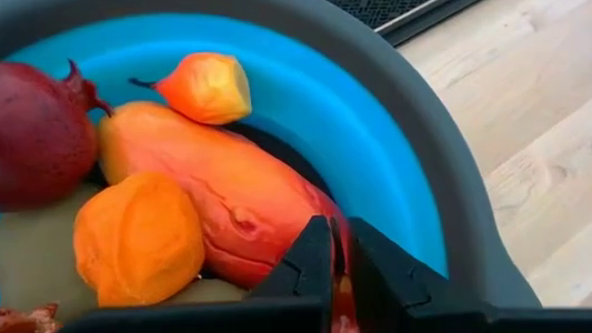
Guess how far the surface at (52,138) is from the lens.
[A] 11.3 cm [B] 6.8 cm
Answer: A
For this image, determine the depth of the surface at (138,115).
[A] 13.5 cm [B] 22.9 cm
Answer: A
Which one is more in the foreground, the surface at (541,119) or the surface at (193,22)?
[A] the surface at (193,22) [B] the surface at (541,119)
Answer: A
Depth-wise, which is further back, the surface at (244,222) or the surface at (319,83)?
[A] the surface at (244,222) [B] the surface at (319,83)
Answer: B
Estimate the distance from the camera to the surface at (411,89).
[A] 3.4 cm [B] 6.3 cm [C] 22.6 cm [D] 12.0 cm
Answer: D
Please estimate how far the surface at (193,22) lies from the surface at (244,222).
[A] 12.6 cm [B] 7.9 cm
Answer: B
